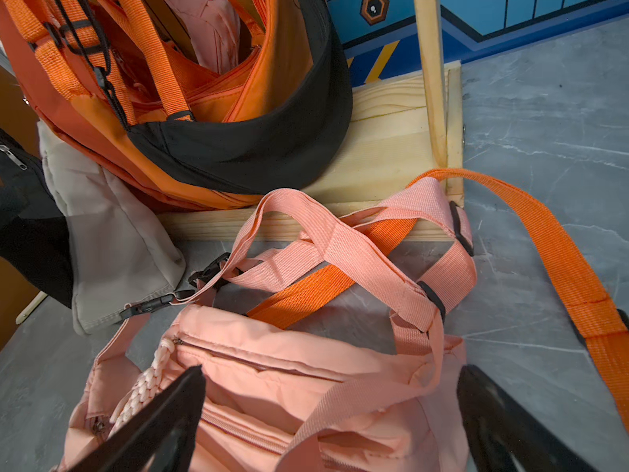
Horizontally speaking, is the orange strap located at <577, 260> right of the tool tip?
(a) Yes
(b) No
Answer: a
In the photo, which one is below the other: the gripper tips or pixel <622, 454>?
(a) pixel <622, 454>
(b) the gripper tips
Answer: a
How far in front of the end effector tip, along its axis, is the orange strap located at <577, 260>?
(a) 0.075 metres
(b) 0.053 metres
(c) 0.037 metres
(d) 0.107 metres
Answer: d
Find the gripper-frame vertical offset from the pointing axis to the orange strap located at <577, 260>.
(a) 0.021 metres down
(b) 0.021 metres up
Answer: a
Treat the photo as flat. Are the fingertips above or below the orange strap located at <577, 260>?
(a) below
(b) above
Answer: a
